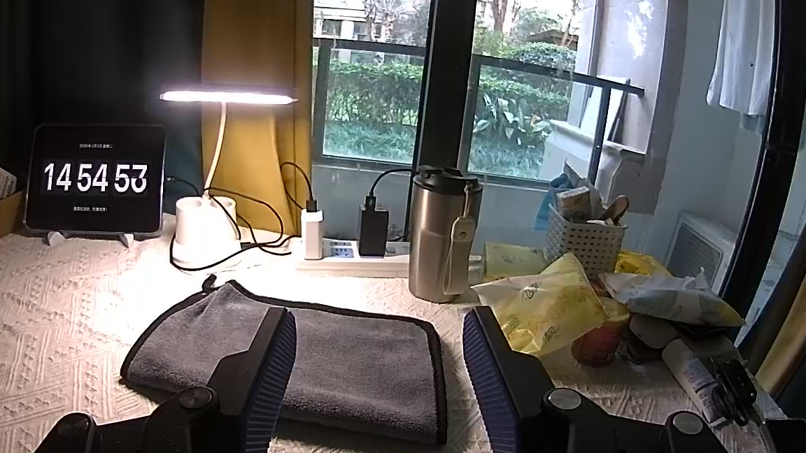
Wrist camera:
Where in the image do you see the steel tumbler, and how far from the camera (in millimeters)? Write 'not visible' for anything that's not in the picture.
x=445, y=235, 517 mm
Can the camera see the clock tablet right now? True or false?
true
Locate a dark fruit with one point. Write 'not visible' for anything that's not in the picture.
not visible
